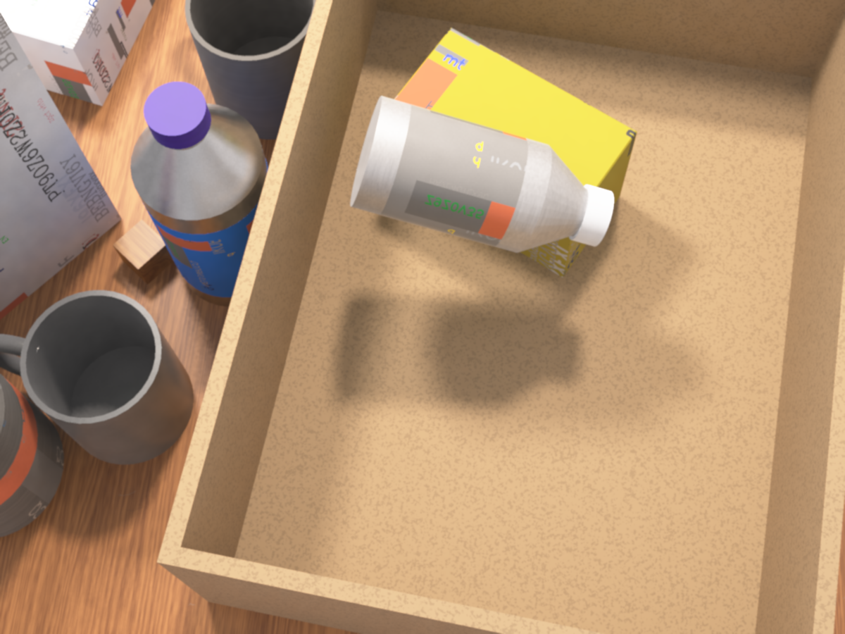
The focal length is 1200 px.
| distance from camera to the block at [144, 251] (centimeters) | 71 |
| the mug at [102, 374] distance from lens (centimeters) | 70 |
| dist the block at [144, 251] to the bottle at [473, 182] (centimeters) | 22 |
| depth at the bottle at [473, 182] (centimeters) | 59 |
